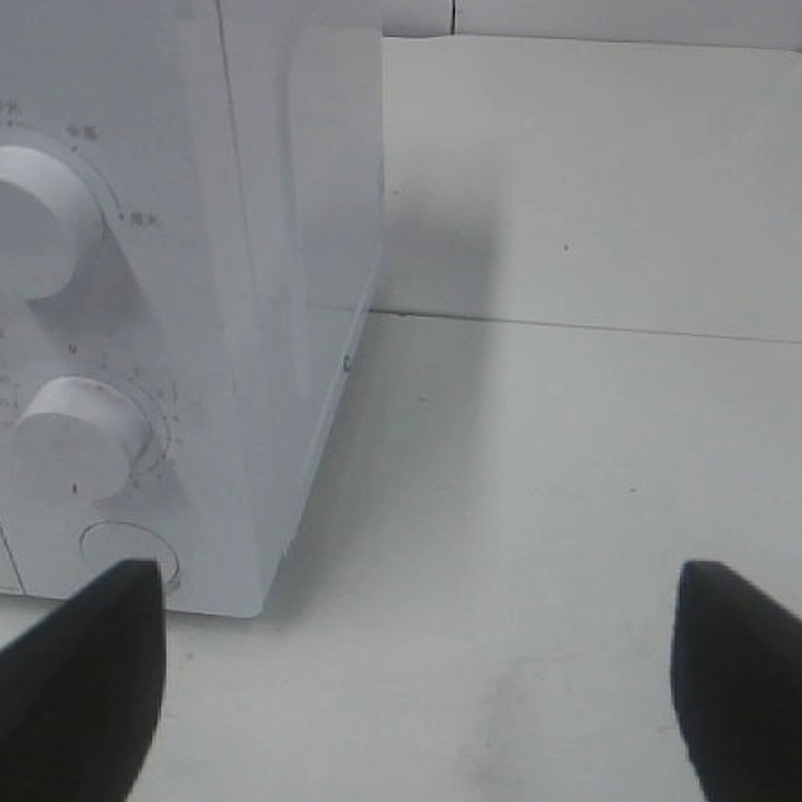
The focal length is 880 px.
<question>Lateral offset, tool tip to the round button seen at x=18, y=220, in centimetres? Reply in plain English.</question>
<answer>To be in line with the round button seen at x=18, y=220, the fingertips should slide 10cm to the left.</answer>
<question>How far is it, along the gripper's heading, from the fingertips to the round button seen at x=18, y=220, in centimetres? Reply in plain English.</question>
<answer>Along the gripper's pointing direction, the round button seen at x=18, y=220 lies ahead of the fingertips by 12cm.</answer>
